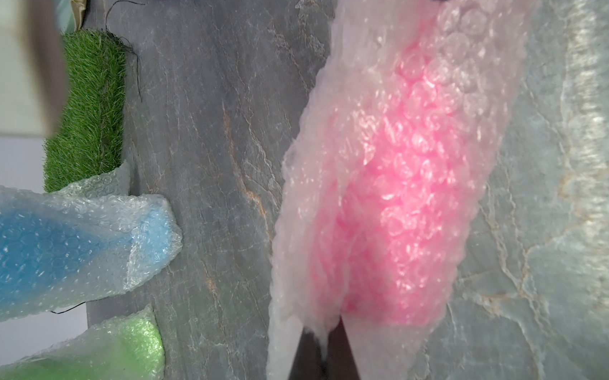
### From the camera's point of view, is point <164, 57> or point <471, 350> farther away?
point <164, 57>

### Estimate the distance that separates point <68, 306> and point <167, 199>. I need it in cm.
roughly 12.9 cm

### Point <452, 331> is how far from the camera, in cm?
roughly 14.9 cm

### Estimate depth: point <169, 297>. I need it in cm.
roughly 32.0 cm

### Give me the depth of point <167, 199>. I need it in cm.
roughly 31.7 cm

